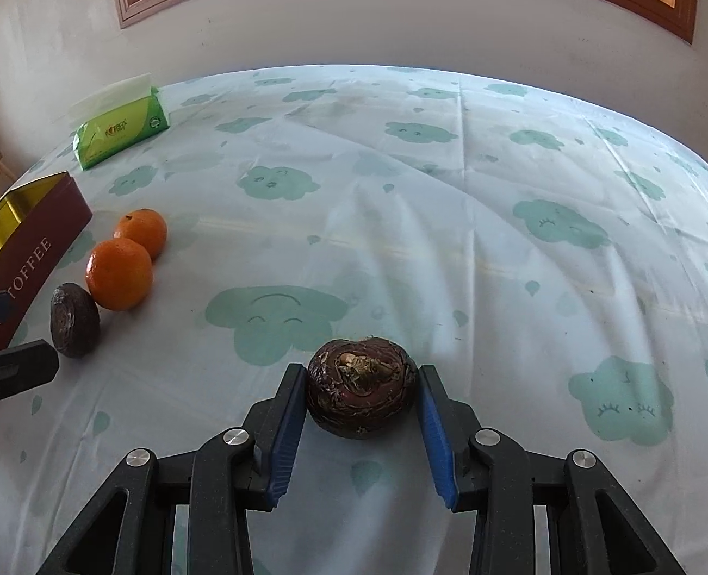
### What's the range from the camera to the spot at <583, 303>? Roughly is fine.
6 inches.

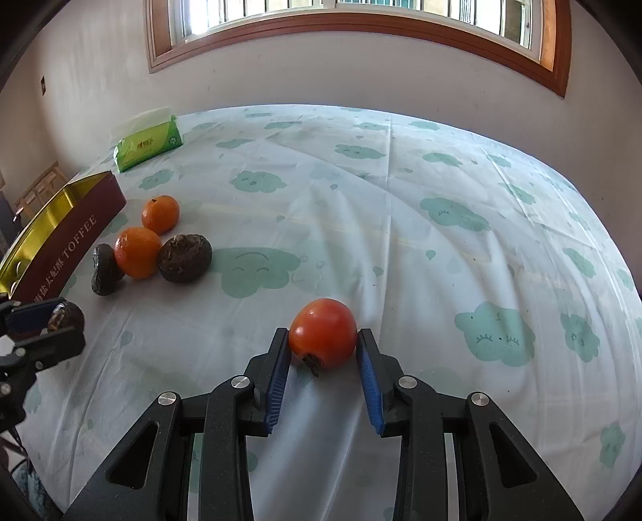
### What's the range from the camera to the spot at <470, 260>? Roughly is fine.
6 inches.

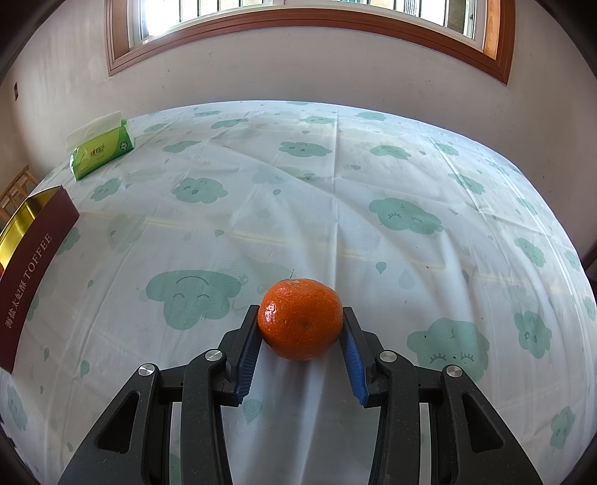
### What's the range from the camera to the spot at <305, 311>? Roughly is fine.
4 inches.

